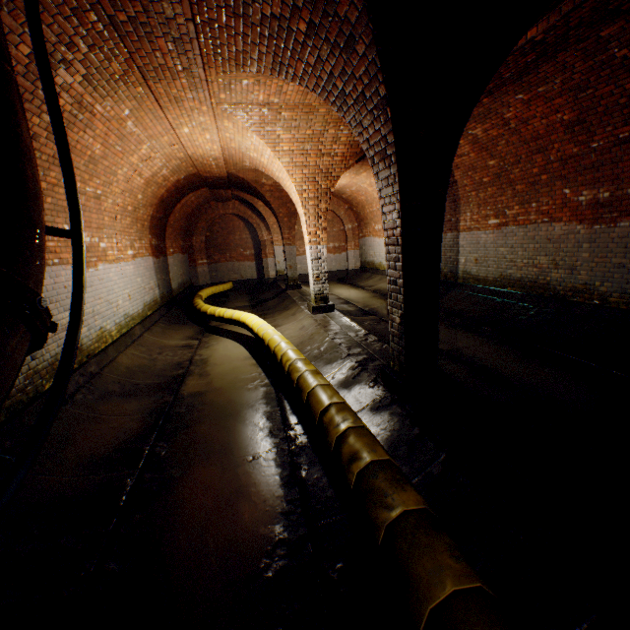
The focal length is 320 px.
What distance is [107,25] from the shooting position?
3.37 meters

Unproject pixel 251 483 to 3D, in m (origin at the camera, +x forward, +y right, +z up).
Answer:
(3.30, -0.66, -1.77)

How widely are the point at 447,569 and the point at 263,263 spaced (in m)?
17.0

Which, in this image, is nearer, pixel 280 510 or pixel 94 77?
pixel 280 510

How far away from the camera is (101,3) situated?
296cm

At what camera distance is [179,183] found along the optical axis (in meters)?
10.3

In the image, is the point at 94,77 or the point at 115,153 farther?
the point at 115,153

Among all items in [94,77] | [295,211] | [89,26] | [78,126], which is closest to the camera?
[89,26]

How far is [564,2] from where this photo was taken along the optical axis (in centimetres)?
365

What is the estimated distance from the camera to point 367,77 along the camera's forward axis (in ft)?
9.46

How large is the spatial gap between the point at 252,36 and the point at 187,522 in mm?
5042

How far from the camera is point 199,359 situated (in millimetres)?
7176

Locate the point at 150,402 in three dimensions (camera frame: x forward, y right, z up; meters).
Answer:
(5.00, -2.62, -1.38)

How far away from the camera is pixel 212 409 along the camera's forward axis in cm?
488

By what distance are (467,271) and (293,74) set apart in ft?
26.2

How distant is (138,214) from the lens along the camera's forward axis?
862 cm

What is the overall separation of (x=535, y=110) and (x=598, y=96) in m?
1.02

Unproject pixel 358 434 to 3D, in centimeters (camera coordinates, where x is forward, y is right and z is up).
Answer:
(276, 38, -105)

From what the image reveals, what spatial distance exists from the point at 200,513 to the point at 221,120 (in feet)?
21.3

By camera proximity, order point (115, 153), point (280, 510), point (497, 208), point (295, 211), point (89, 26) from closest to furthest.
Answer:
point (280, 510)
point (89, 26)
point (115, 153)
point (497, 208)
point (295, 211)

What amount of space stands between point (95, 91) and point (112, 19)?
1.46 meters

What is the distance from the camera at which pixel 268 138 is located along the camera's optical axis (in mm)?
6461

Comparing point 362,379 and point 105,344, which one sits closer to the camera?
point 362,379
